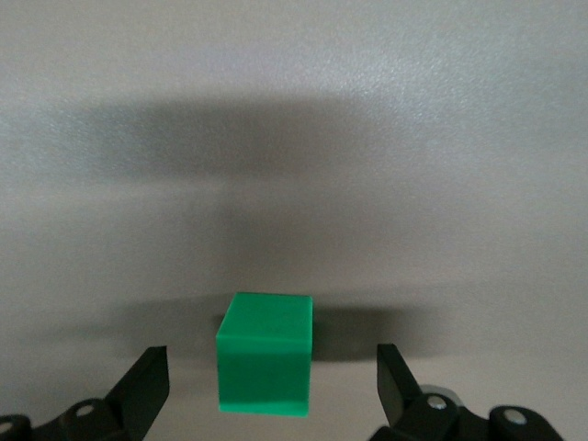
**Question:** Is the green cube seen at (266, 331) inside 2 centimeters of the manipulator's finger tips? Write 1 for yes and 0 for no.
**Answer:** 0

